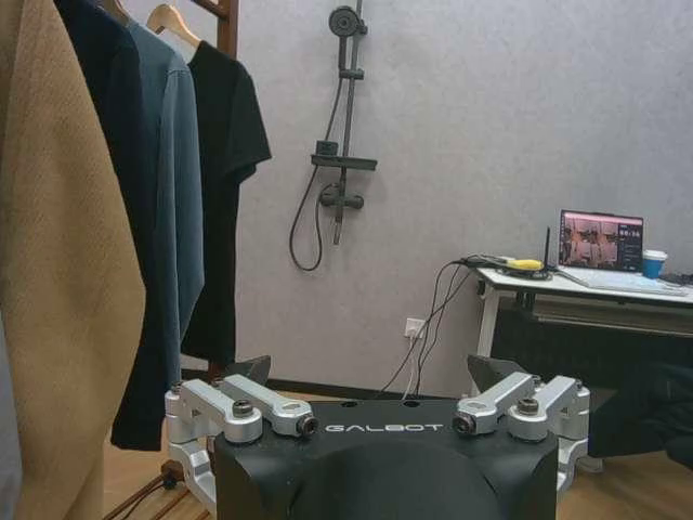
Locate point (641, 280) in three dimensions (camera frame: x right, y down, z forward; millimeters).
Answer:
(1110, 56, 1600)

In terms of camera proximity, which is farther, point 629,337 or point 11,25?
point 629,337

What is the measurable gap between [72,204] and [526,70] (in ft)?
5.941

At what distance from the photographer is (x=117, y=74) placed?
561mm

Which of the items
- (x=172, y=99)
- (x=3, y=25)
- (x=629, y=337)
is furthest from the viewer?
(x=629, y=337)

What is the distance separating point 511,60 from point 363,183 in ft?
2.595

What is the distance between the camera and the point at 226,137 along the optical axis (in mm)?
776

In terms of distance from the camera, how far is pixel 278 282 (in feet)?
6.421

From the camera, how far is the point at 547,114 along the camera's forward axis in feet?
5.821

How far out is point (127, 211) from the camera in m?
0.581

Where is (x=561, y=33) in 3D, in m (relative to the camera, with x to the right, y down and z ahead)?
(0.866, -0.947, 1.717)

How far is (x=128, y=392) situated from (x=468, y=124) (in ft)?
5.392

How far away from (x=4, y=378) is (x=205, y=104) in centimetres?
56.2

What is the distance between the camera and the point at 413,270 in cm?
191.6

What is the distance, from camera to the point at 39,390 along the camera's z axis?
44.4 cm

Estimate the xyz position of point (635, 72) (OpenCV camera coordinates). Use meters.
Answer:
(1.172, -0.792, 1.726)

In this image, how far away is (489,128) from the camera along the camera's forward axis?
1.797 metres

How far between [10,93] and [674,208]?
2221 millimetres

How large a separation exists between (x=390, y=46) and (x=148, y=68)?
4.539ft

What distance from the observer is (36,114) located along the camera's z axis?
0.435 metres

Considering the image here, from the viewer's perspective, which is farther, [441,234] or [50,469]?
[441,234]

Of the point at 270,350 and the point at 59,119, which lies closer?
the point at 59,119

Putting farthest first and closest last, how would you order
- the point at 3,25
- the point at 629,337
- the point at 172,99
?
the point at 629,337 > the point at 172,99 > the point at 3,25
